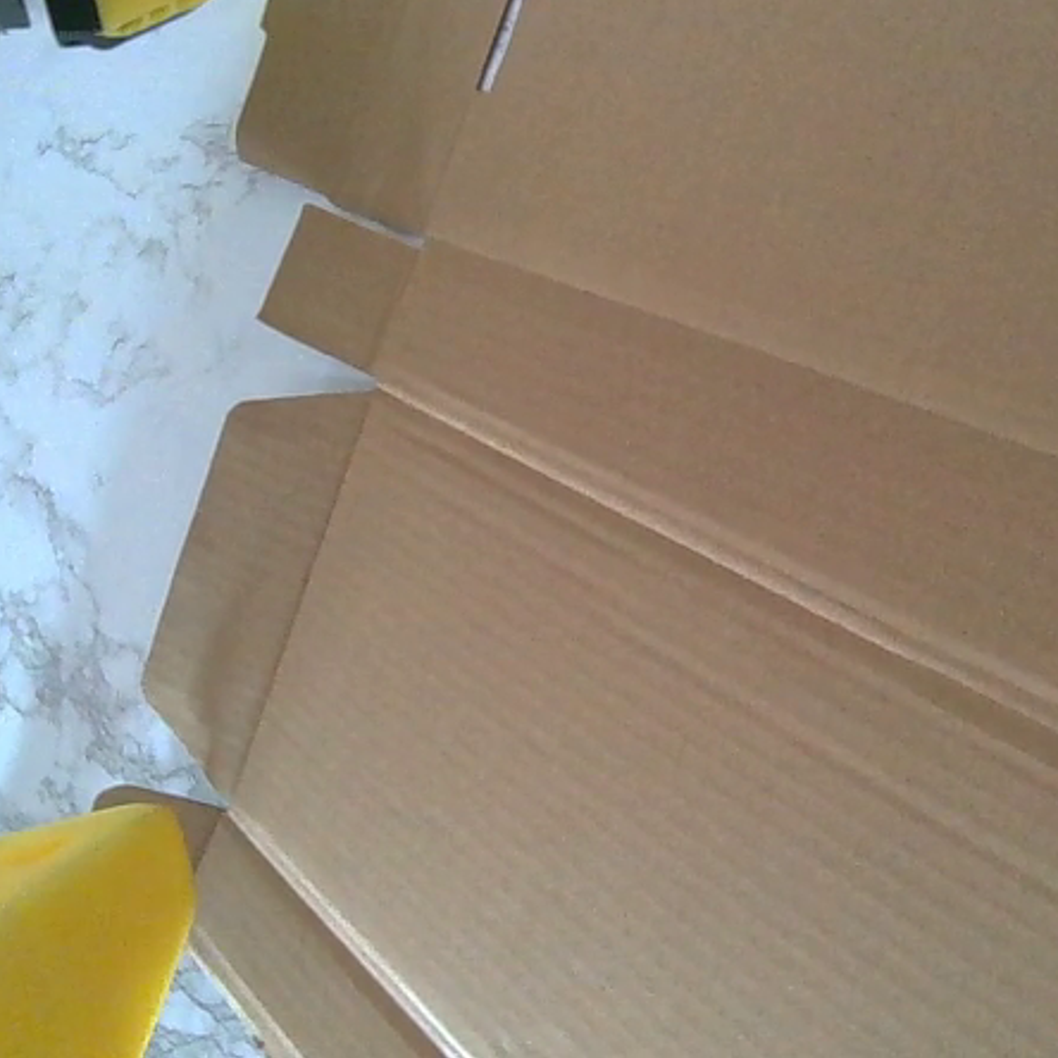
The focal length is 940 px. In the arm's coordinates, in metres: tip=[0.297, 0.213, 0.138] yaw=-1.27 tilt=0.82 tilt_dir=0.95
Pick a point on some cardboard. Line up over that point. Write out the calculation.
Cardboard: pixel (866, 489)
Spot straight below the gripper: (975, 764)
Gap right in the image ≈ -0.020 m
Gap up in the image ≈ 0.060 m
Image right, in the arm's axes = (cos(yaw), sin(yaw)) = (cos(-1.27), sin(-1.27)) = (0.296, -0.955)
Image up, in the arm's axes = (-sin(yaw), cos(yaw)) = (0.955, 0.296)
Move = gap right * image right + gap up * image up = -0.020 * (0.296, -0.955) + 0.060 * (0.955, 0.296) = (0.051, 0.037) m
Target = tip + move = (0.297, 0.213) + (0.051, 0.037) = (0.348, 0.250) m
Length of the move = sqrt(0.051^2 + 0.037^2) = 0.063 m
Lined up before moving (within 0.02 m)? 0.063 >= 0.02, so no
